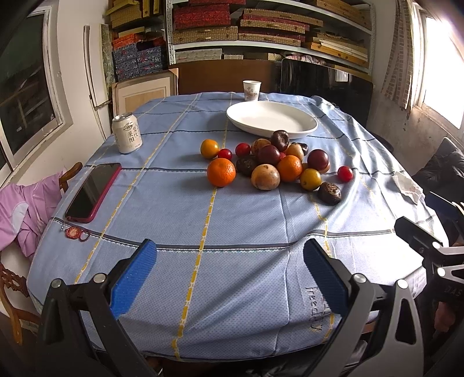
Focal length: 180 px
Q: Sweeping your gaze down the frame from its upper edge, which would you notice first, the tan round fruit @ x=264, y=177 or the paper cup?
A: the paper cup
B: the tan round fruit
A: A
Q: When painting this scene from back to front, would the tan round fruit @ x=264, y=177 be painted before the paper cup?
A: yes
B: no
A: B
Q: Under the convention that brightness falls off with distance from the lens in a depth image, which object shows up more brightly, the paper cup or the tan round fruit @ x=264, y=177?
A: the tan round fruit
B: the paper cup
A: A
